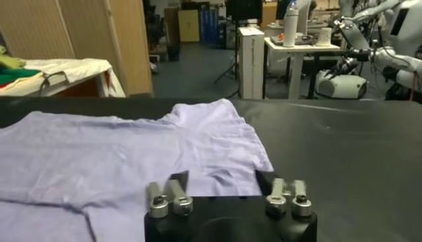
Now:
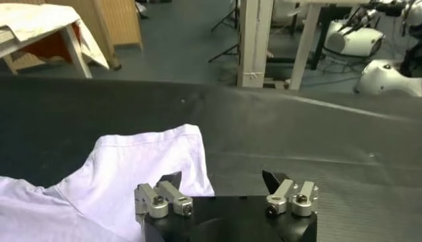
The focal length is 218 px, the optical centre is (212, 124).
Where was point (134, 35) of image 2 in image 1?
[147, 86]
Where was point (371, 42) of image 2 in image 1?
[357, 86]
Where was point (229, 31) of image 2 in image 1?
[230, 82]
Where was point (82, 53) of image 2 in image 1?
[109, 95]
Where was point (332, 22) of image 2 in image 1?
[320, 71]
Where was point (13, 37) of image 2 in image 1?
[65, 79]
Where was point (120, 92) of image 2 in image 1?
[154, 103]
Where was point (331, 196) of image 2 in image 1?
[299, 145]
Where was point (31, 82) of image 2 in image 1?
[89, 100]
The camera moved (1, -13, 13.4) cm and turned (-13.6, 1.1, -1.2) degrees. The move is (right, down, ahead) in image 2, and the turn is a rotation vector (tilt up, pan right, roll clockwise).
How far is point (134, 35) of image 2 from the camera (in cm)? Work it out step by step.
Match in image 1: (147, 86)
Lens distortion: small
With the camera's turn undone = (147, 86) rotated by (13.6, -1.1, 1.2) degrees = (139, 27)
Disparity in y = 27 - 35 = -8 px, too small to triangulate
Estimated depth ≈ 238.5 cm
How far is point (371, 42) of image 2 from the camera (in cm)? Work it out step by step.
Match in image 1: (357, 86)
Lens distortion: small
With the camera's turn undone = (357, 86) rotated by (13.6, -1.1, 1.2) degrees = (362, 33)
Disparity in x = 362 - 371 = -9 px, too small to triangulate
Estimated depth ≈ 216.2 cm
